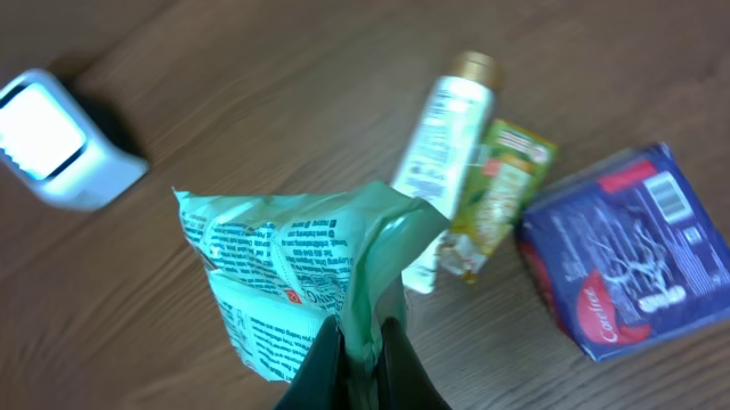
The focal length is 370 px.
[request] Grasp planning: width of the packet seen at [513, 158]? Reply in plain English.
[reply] About 4.6 cm, judging by the image.
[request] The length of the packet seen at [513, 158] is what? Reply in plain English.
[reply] Around 13.1 cm long.
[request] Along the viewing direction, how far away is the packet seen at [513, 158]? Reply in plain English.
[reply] That's 29.5 cm.
